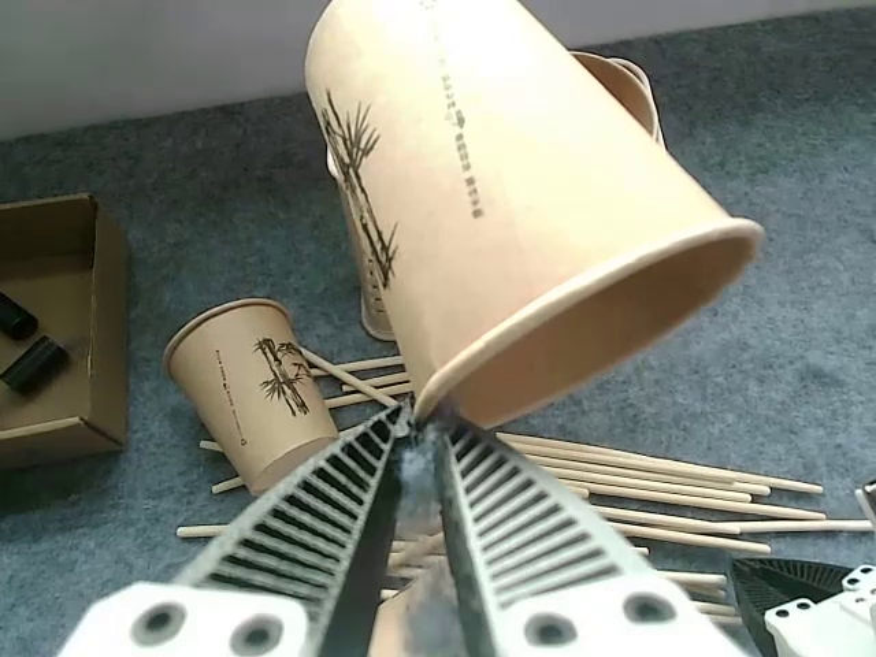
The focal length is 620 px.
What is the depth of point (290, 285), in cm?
41.9
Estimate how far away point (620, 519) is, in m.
0.35
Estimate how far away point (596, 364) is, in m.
0.16
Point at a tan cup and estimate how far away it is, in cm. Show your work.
Location: (236, 362)
Endpoints: (204, 422), (300, 355)
Apparent span = sqrt((300 - 204)^2 + (422 - 355)^2) = 117 px
True span: about 6.0 cm
Distance = focal length * true span / apparent span = 620 * 6.0 / 117 = 31.8 cm
